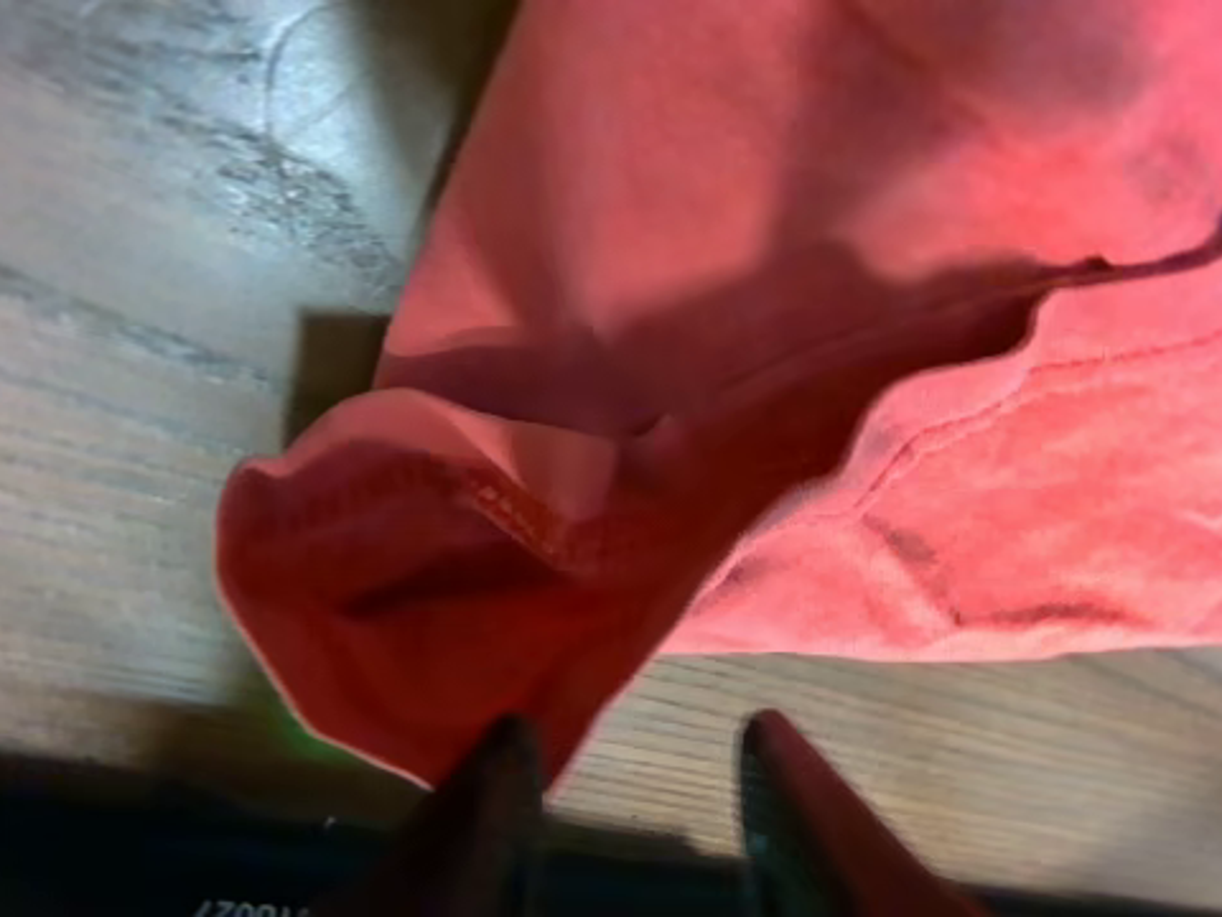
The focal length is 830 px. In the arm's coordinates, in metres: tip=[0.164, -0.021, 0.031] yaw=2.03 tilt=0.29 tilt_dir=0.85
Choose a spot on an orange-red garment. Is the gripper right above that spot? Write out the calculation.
Orange-red garment: pixel (721, 436)
Spot straight below the gripper: (611, 578)
Gap right in the picture ~ 0.016 m
Gap up in the picture ~ 0.015 m
Picture right, in the arm's axes = (cos(yaw), sin(yaw)) = (cos(2.03), sin(2.03)) = (-0.443, 0.896)
Picture up, in the arm's axes = (-sin(yaw), cos(yaw)) = (-0.896, -0.443)
Move = gap right * picture right + gap up * picture up = 0.016 * (-0.443, 0.896) + 0.015 * (-0.896, -0.443) = (-0.021, 0.008) m
New position = tip + move = (0.164, -0.021) + (-0.021, 0.008) = (0.143, -0.013) m
Distance to move = sqrt((-0.021)**2 + 0.008**2) = 0.022 m
Lined up (within 0.02 m)? 0.022 >= 0.02, so no
